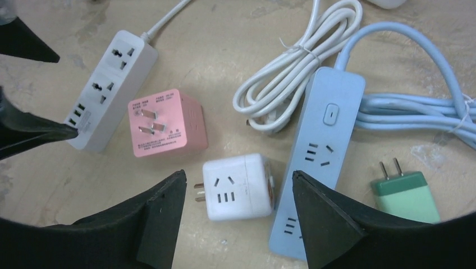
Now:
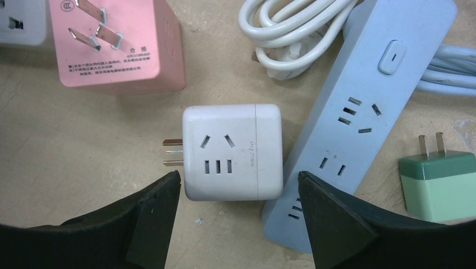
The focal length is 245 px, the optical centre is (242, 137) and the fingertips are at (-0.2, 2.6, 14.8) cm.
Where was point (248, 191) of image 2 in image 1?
[246, 211]
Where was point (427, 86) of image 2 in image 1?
[371, 126]
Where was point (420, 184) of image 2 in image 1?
[382, 199]
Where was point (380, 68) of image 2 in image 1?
[324, 122]
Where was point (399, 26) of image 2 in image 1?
[330, 94]
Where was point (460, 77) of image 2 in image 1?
[393, 116]
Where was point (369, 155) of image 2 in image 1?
[330, 181]
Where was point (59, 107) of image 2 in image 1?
[132, 169]
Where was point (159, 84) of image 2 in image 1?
[189, 148]
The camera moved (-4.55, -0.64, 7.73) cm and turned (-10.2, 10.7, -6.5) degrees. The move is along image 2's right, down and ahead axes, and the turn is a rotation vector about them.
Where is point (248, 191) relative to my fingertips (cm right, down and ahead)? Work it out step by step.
In image 1: (246, 211)
Lens distortion: small
With the camera's turn undone = (246, 211) rotated by (10.2, -10.7, 6.5) degrees = (195, 164)
Disparity in x = 195 - 248 = -53 px
Pixels from centre = 195 - 242 = -47 px
Depth = (focal length · move right - pixels from centre · move ahead) / disparity = (245 · (-4.55) - (-47) · 7.73) / (-53) = (-1114.75 - (-363.31)) / (-53) = -751.44 / (-53) = 14.2 cm
Right of the camera = (x - centre x) · depth / focal length = (248 - 242) · 14.2 / 245 = 0.3 cm
Down from the camera = (y - centre y) · depth / focal length = (191 - 137) · 14.2 / 245 = 3.1 cm
From the fingertips = (right, down, depth) - fingertips = (0.3, 3.1, 14.2) - (-0.2, 2.6, 14.8) = (0.5, 0.5, -0.6) cm
Between the fingers? yes
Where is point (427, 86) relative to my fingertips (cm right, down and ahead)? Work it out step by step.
In image 1: (371, 126)
Lens distortion: small
With the camera's turn undone = (371, 126) rotated by (10.2, -10.7, 6.5) degrees = (322, 96)
Disparity in x = 322 - 427 = -105 px
Pixels from centre = 322 - 242 = 80 px
Depth = (focal length · move right - pixels from centre · move ahead) / disparity = (245 · (-4.55) - 80 · 7.73) / (-105) = (-1114.75 - 618.4) / (-105) = -1733.15 / (-105) = 16.5 cm
Right of the camera ≈ 12.7 cm
Down from the camera ≈ -3.6 cm
From the fingertips = (right, down, depth) - fingertips = (12.7, -3.6, 16.5) - (-0.2, 2.6, 14.8) = (12.9, -6.2, 1.7) cm
Between the fingers? no
